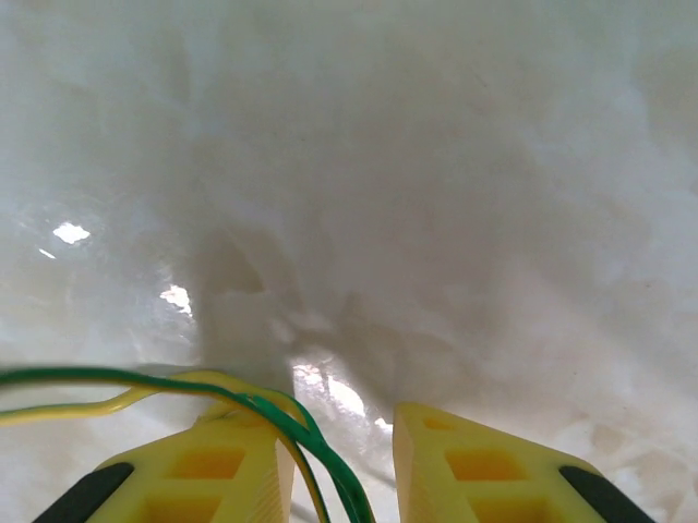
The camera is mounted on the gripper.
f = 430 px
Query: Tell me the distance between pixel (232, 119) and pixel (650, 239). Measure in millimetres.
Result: Estimated: 83 millimeters.
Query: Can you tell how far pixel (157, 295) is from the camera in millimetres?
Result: Roughly 82 millimeters from the viewpoint.
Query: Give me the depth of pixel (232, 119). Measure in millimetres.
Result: The camera is 72 millimeters from pixel (232, 119).
